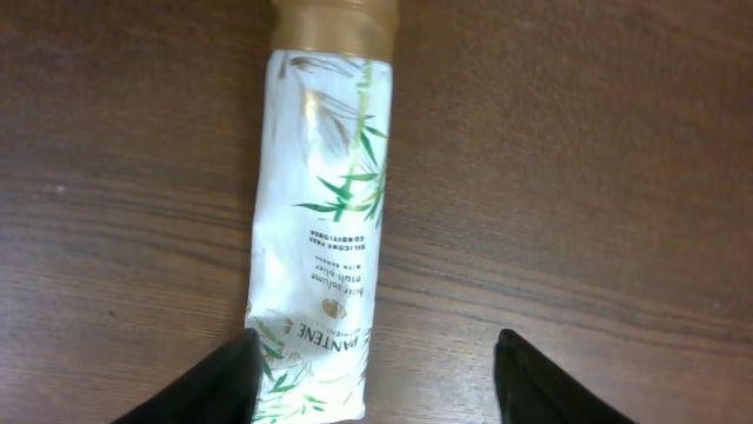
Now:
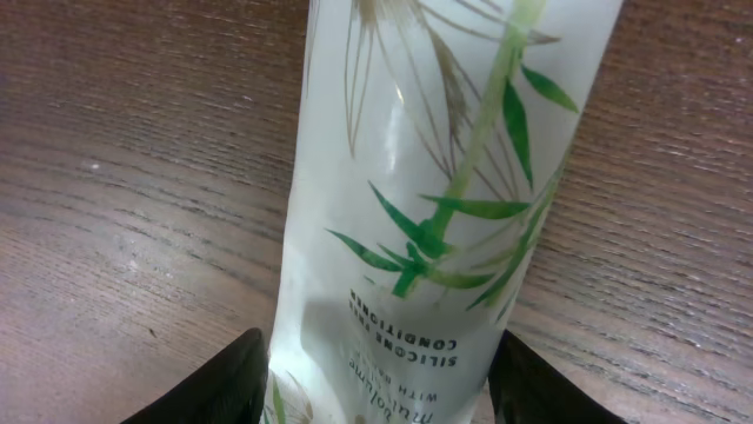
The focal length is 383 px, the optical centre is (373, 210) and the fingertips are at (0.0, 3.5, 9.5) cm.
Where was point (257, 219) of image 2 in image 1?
[207, 214]
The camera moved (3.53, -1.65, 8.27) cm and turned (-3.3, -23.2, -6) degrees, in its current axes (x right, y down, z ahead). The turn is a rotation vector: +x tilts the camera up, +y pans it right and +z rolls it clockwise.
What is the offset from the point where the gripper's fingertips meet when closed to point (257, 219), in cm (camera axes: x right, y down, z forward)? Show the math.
In image 1: (207, 214)
Lens distortion: small
Corrected for the turn = (207, 214) rotated by (3.3, 23.2, 6) degrees = (373, 184)
Parallax in x = 373 - 257 = 116 px
Pixels from centre = 373 - 373 = 0 px
Depth = (focal length × move right - pixels from centre × move ahead) / parallax = (383 × 3.53 - 0 × 8.27) / 116 = (1351.99 - 0) / 116 = 1351.99 / 116 = 11.7 cm
Right of the camera = (x - centre x) × depth / focal length = (257 - 373) × 11.7 / 383 = -3.5 cm
Down from the camera = (y - centre y) × depth / focal length = (219 - 210) × 11.7 / 383 = 0.3 cm
Offset = (right, down, depth) - fingertips = (-3.5, 0.3, 11.7) - (0.0, 3.5, 9.5) = (-3.5, -3.2, 2.2) cm
Between the fingers? no
